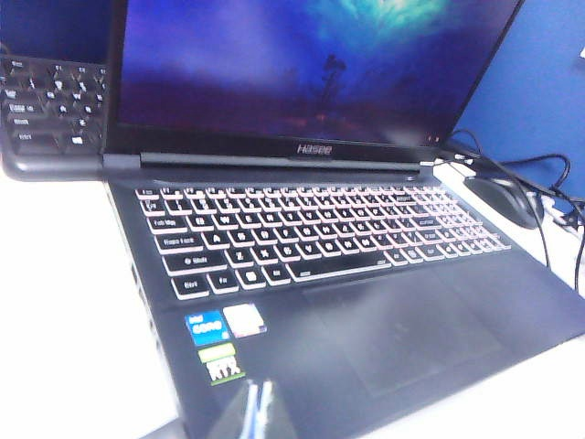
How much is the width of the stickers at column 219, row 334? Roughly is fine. About 2 cm across.
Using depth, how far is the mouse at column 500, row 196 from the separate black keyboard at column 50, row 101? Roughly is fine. They're about 48 cm apart.
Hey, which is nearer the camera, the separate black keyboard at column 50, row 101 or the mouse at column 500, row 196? The separate black keyboard is the nearer one.
